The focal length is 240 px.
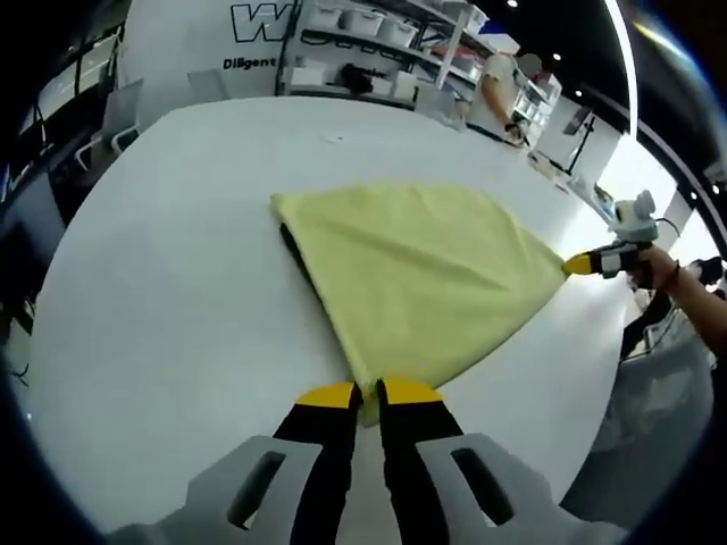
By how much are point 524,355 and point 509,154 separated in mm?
1208

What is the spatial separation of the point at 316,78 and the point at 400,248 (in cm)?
202.9

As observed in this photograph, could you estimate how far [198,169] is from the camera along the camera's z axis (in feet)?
0.811

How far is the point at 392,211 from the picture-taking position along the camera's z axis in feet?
0.806

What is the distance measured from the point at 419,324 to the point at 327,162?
0.266 meters

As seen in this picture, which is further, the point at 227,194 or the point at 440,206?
the point at 440,206

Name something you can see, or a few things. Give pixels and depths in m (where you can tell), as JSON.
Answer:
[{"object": "bright strip light", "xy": [628, 57]}, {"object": "broad white desk", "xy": [170, 250], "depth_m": 0.157}]

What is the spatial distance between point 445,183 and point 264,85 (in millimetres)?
2383

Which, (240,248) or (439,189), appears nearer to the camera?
(240,248)

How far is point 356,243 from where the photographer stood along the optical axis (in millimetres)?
199

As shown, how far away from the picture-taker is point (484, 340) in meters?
0.167

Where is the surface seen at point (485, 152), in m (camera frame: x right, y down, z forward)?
(0.432, -0.443, 0.741)

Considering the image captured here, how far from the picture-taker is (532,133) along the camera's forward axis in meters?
3.202

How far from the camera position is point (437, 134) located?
2.281ft

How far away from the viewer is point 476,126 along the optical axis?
1.251 metres

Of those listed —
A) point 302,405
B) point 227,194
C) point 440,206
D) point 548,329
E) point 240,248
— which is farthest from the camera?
point 440,206

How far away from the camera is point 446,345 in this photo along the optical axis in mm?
154

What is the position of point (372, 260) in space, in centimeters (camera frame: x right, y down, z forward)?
(0.2, -0.9, 19.1)
